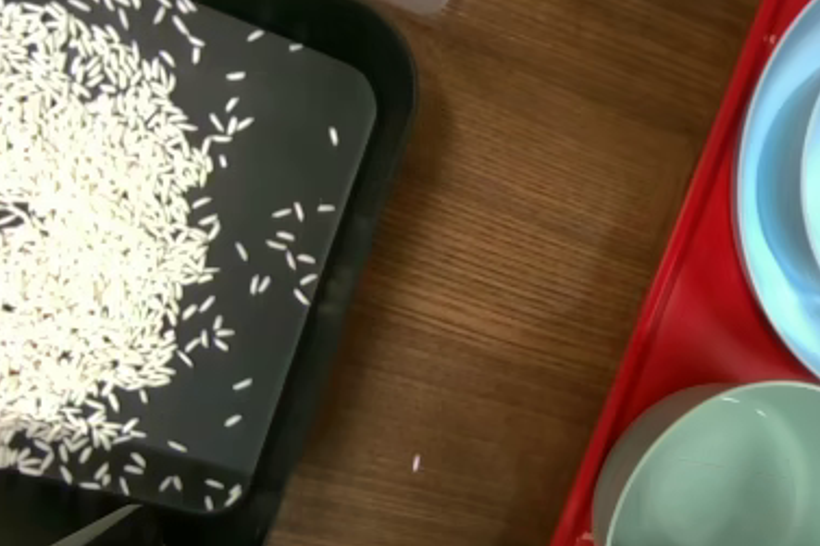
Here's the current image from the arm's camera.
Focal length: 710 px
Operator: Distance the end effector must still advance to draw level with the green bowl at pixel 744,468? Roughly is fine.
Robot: It's 0.16 meters.
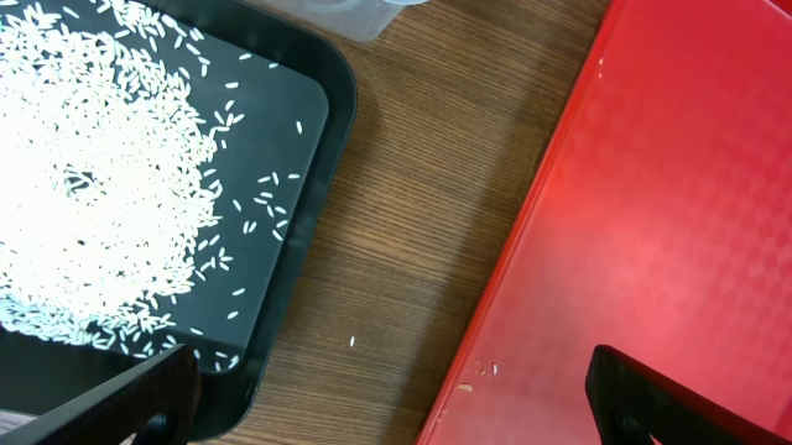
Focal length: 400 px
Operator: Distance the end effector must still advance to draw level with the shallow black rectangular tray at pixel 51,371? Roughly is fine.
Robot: It's 0.07 meters.
